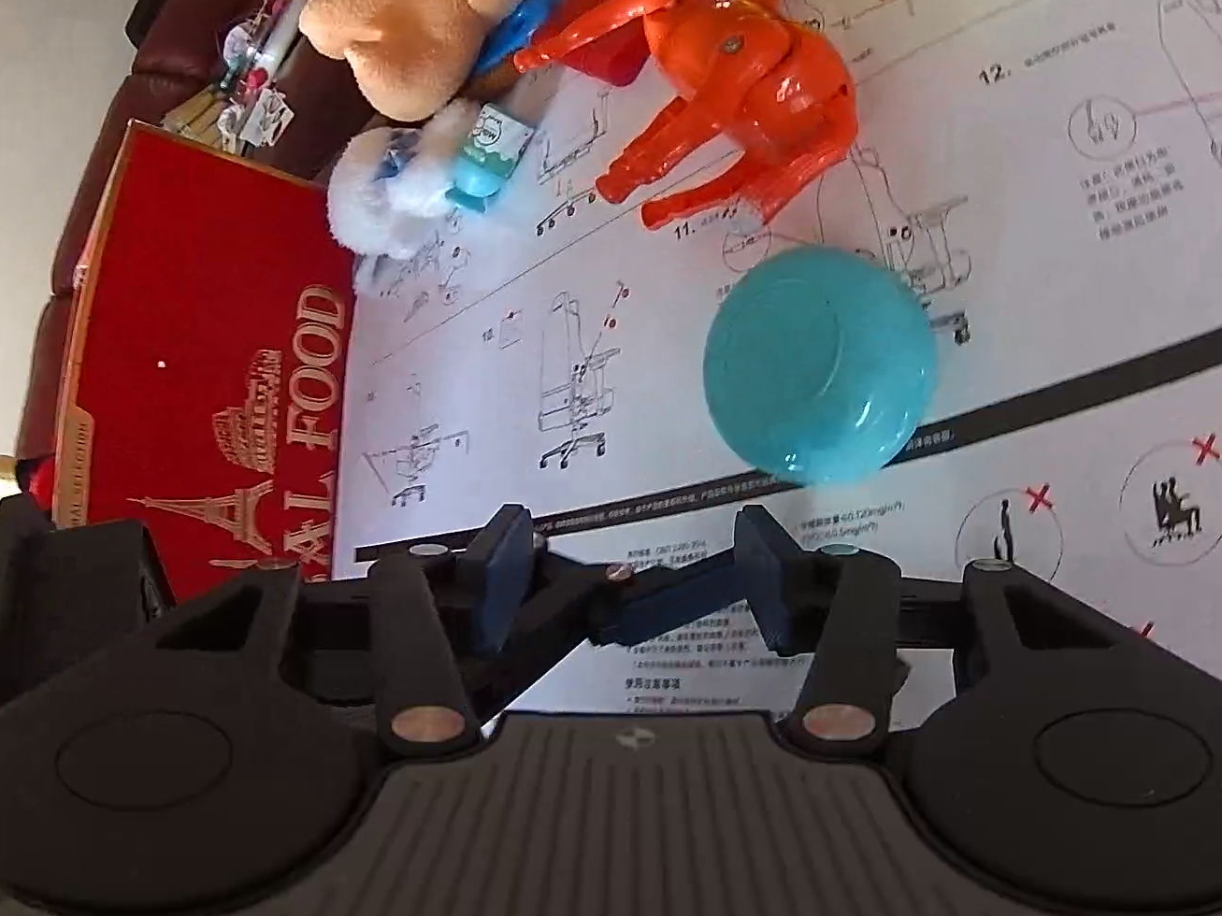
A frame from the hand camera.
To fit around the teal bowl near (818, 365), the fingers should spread 0.067 m.
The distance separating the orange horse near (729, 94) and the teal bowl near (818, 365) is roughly 0.082 m.
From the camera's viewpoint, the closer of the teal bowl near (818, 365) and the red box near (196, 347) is the teal bowl.
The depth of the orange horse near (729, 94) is 0.194 m.
